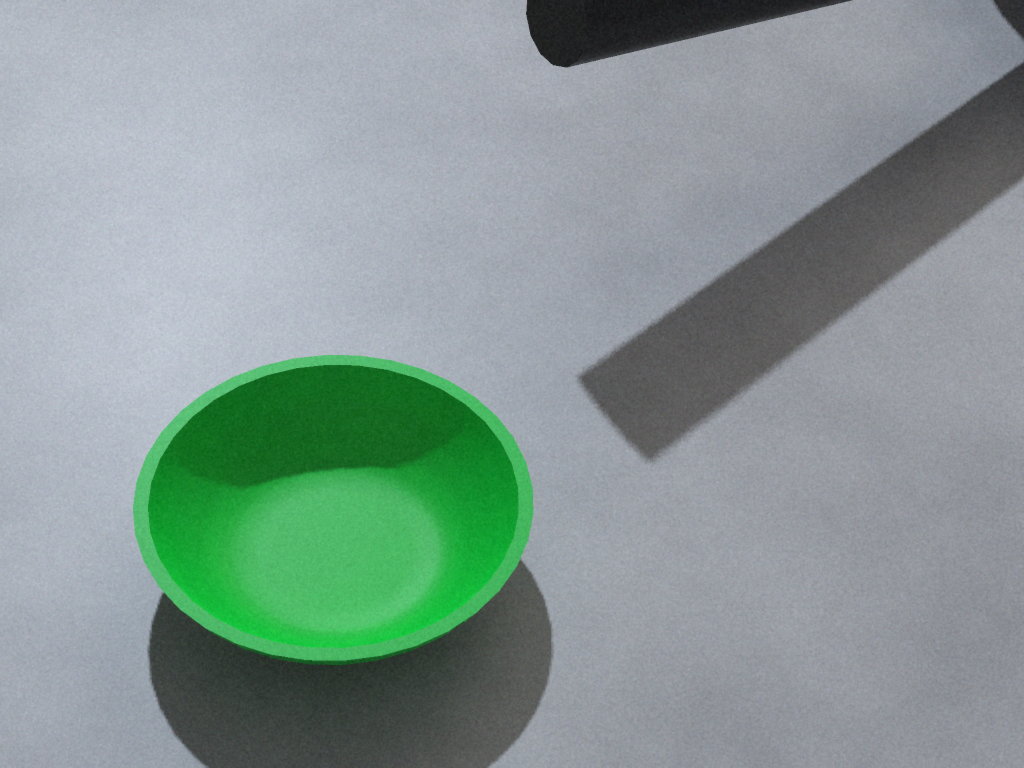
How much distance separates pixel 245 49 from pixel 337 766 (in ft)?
0.74

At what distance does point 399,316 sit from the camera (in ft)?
1.59

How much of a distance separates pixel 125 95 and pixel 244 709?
0.643 ft

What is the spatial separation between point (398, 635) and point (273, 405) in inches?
2.48

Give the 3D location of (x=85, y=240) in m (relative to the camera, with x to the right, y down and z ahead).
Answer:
(-0.103, -0.035, 0.500)

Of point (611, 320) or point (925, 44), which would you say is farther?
point (925, 44)

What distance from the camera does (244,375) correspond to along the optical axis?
0.44m

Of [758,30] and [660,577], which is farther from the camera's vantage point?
[758,30]

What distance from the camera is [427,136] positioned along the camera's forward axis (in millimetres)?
532

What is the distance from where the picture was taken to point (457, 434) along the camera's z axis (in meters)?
0.44

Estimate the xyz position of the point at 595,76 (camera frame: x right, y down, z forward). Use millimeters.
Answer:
(22, -82, 552)

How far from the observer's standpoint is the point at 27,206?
50.7 cm

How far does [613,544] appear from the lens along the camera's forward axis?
442 millimetres

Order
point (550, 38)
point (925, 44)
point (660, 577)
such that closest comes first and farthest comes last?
point (660, 577) < point (550, 38) < point (925, 44)

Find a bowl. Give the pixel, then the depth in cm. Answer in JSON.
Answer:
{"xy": [333, 509], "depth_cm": 44.0}

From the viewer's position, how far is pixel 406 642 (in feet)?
1.30

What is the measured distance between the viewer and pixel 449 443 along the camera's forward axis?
0.44 metres
